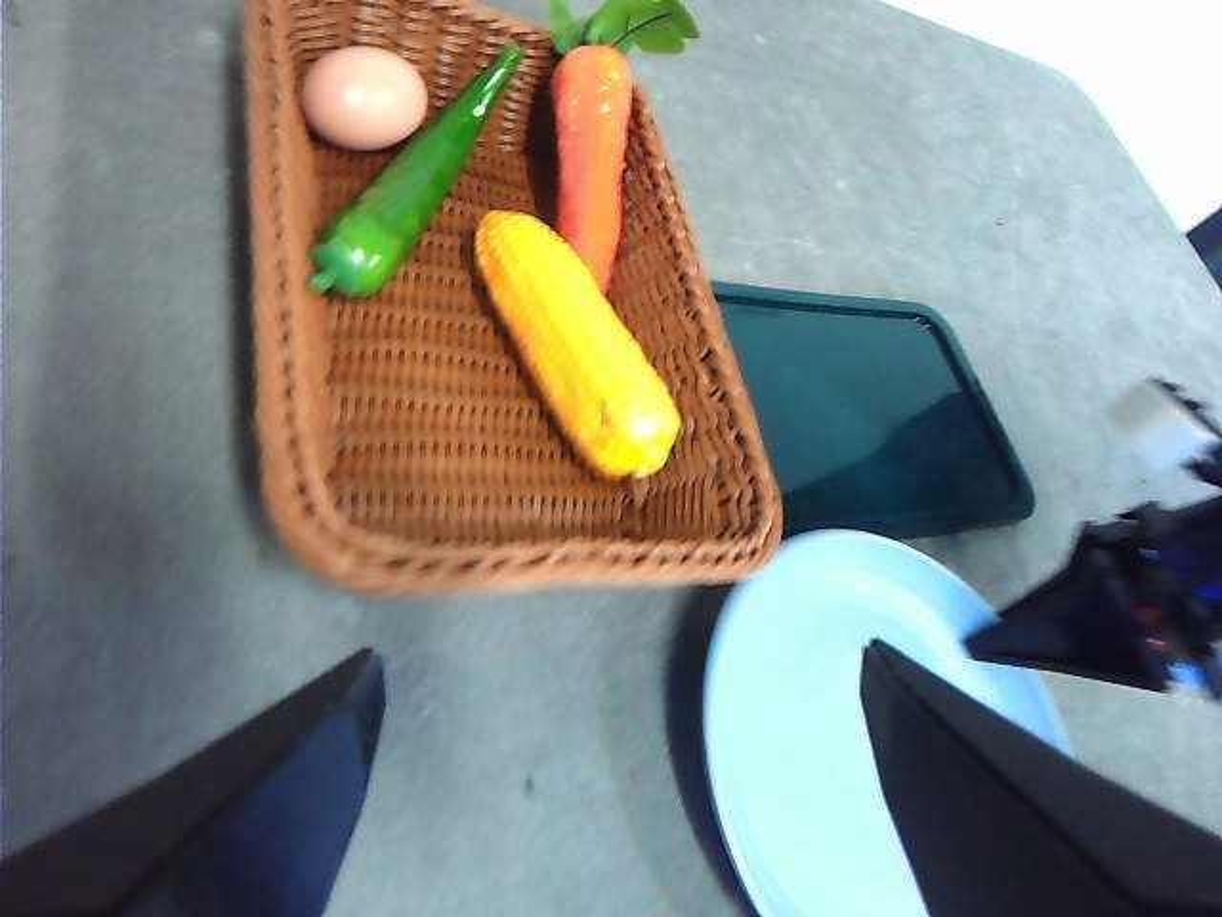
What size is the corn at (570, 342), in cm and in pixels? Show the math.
True size ≈ 14.0 cm
Endpoints: (485, 215), (656, 470)
Size in the image = √((656 - 485)² + (470 - 215)²) = 307 px
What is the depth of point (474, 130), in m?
0.41
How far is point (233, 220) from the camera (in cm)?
37.5
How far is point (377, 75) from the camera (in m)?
0.39
